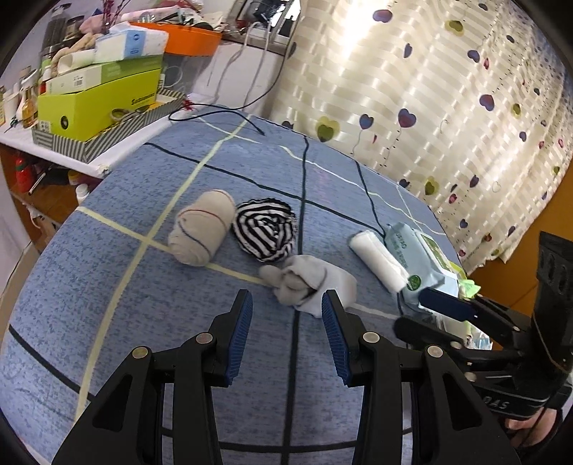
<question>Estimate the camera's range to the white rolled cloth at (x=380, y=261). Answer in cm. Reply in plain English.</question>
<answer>Relative to the camera, the white rolled cloth at (x=380, y=261) sits at a depth of 29.0 centimetres.</answer>
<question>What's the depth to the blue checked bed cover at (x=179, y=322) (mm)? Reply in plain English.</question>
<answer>Seen from the camera, the blue checked bed cover at (x=179, y=322) lies at a depth of 157 millimetres.</answer>
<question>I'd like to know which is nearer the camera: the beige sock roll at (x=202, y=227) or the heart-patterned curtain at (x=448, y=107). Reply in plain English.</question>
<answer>Of the beige sock roll at (x=202, y=227) and the heart-patterned curtain at (x=448, y=107), the lower depth value goes to the beige sock roll.</answer>
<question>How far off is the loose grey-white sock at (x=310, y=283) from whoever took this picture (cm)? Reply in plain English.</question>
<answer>The loose grey-white sock at (x=310, y=283) sits 18.6 centimetres from the camera.</answer>
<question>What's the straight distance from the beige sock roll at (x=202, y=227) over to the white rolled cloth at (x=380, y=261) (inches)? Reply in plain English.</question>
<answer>Straight-line distance, the beige sock roll at (x=202, y=227) to the white rolled cloth at (x=380, y=261): 9.3 inches.</answer>
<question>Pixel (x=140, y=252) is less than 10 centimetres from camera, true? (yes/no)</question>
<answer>No.</answer>
